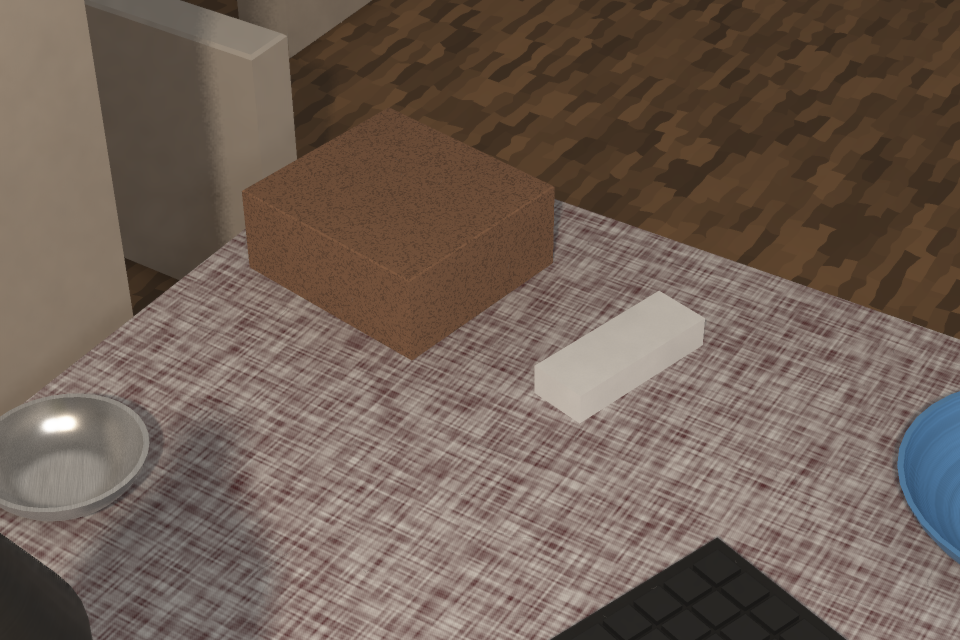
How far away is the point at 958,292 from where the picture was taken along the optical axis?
2200 mm

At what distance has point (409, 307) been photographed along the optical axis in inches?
39.23

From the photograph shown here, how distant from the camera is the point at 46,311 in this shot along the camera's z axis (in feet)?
4.56

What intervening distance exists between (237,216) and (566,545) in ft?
4.11

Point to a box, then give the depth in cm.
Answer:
(399, 230), 102.2 cm

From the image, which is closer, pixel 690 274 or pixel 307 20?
pixel 690 274

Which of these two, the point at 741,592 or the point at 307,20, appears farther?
the point at 307,20

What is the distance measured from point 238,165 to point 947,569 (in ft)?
4.24

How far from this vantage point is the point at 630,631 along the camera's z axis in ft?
2.75

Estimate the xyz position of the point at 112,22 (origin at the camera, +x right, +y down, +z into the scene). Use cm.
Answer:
(-40.8, -33.0, 203.6)

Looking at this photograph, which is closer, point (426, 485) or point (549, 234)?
point (426, 485)

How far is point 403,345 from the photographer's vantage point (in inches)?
40.07

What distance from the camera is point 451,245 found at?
3.316 ft

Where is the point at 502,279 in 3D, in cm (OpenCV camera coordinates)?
(1.3, -2.3, 105.6)

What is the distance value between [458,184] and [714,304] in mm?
163

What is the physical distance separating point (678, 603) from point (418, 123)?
1.255 ft

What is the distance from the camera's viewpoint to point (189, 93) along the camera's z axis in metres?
2.03

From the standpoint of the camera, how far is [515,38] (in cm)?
269.0
